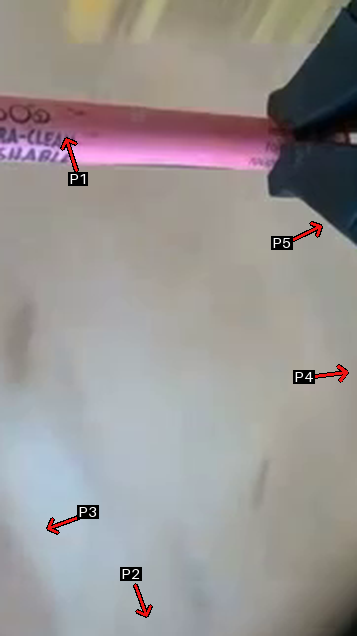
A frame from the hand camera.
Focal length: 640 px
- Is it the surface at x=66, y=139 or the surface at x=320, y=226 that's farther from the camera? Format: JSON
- {"estimate": "surface at x=320, y=226"}
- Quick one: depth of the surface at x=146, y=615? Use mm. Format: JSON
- {"estimate_mm": 165}
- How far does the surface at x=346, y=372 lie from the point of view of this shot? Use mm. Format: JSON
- {"estimate_mm": 189}
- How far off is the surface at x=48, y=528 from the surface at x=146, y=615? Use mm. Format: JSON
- {"estimate_mm": 35}
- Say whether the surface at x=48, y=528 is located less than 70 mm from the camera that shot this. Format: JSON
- {"estimate": false}
